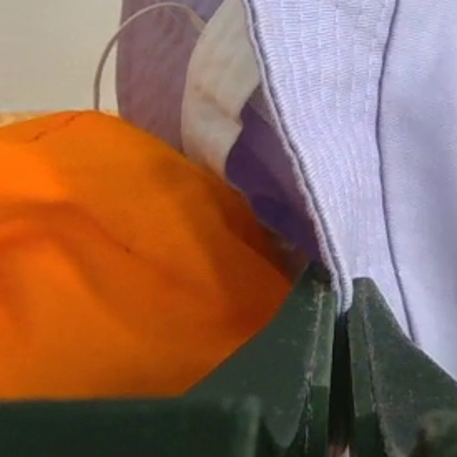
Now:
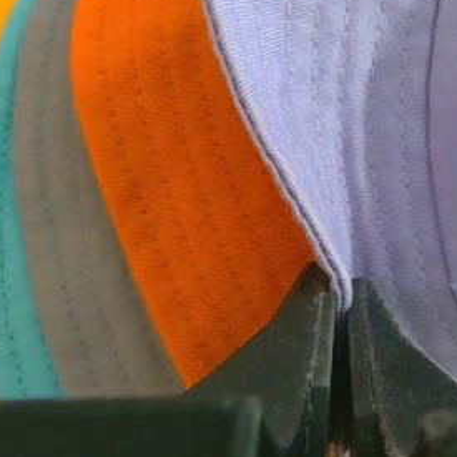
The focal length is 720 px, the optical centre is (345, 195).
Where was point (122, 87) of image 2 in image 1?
out of view
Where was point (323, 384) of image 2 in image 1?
on the gripper
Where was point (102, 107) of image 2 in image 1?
out of view
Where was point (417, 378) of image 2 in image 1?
on the gripper
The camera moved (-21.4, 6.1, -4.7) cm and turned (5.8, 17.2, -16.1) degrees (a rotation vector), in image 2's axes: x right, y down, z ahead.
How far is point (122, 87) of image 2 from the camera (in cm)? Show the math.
In image 1: out of view, so can't triangulate
Estimated depth ≈ 14.1 cm
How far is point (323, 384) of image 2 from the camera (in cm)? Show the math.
In image 1: it moves with the camera, so can't triangulate
Estimated depth ≈ 8.8 cm
